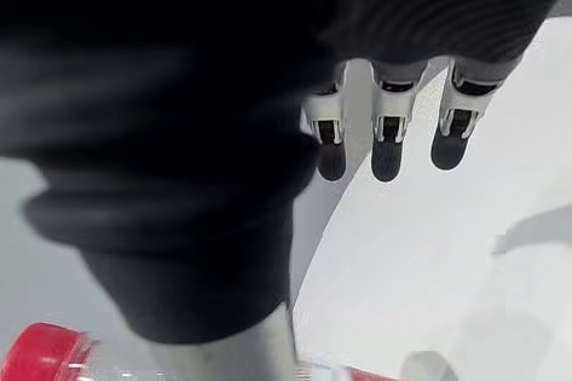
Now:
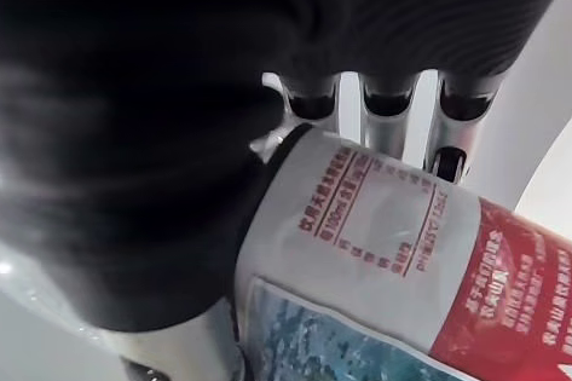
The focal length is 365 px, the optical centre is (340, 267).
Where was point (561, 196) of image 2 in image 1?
[366, 231]
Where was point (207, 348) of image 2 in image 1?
moved
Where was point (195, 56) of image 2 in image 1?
on the gripper
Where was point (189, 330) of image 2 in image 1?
moved
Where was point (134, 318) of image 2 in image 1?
on the gripper
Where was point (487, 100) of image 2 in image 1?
on the gripper
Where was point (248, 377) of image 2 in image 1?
on the gripper
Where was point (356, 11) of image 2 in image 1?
on the gripper
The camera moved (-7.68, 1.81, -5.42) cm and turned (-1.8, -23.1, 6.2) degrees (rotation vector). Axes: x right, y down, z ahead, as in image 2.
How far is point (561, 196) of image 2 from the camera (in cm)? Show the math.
Match in image 1: (366, 231)
Lens distortion: small
Corrected for the turn = (366, 231) rotated by (1.8, 23.1, -6.2) degrees = (522, 203)
Shift in x = 522 - 561 = -39 px
Pixels from centre = 522 - 340 = 182 px
Depth = (focal length * move right - pixels from centre * move ahead) / shift = (365 * (-7.68) - 182 * (-5.42)) / (-39) = (-2803.2 - (-986.44)) / (-39) = -1816.76 / (-39) = 46.6 cm
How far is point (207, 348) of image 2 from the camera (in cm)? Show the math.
Match in image 1: it moved, so can't triangulate
Depth by eye ~ 7.3 cm
